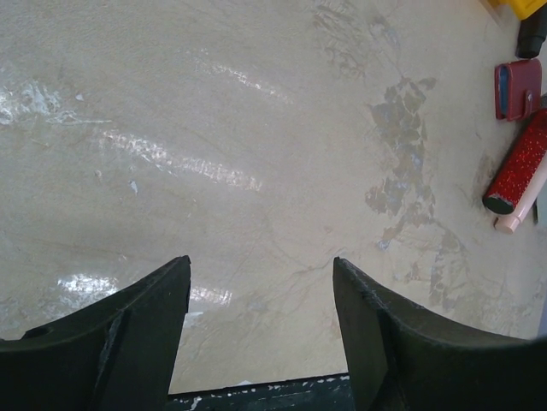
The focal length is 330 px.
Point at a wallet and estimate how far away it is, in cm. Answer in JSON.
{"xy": [517, 77], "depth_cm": 44.9}
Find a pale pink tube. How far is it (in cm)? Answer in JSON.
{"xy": [506, 224], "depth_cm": 48.3}
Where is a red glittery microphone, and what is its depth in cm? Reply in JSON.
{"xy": [508, 187], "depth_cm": 45.3}
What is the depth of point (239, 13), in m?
0.24
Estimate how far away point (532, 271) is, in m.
0.62
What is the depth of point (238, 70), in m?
0.24
